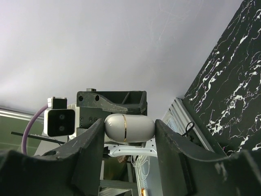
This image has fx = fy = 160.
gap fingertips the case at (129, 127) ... 2.0 centimetres.
